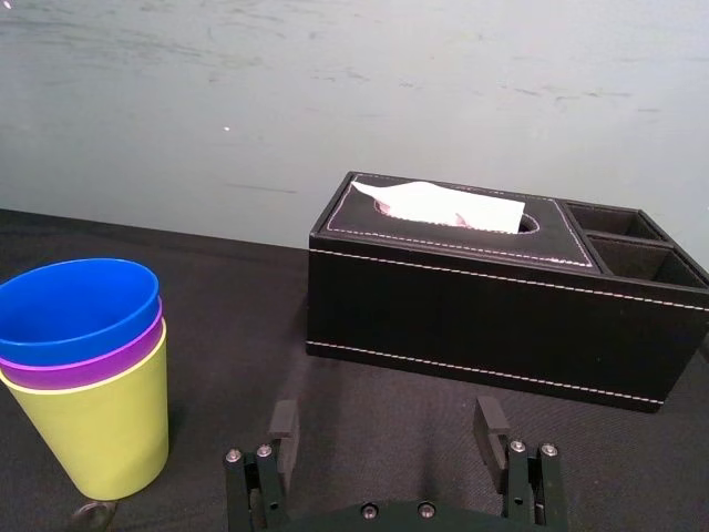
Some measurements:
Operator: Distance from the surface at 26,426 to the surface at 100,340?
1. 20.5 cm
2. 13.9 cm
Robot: 2
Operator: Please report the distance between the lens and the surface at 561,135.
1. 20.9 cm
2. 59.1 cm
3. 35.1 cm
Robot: 2
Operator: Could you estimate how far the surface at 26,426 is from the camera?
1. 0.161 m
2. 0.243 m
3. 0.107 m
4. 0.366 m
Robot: 2
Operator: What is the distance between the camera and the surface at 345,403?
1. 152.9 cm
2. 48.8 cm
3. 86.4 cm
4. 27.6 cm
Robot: 4
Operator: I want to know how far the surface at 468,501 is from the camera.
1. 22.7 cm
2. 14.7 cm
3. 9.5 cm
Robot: 1
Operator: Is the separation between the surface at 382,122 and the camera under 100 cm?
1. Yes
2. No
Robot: 1
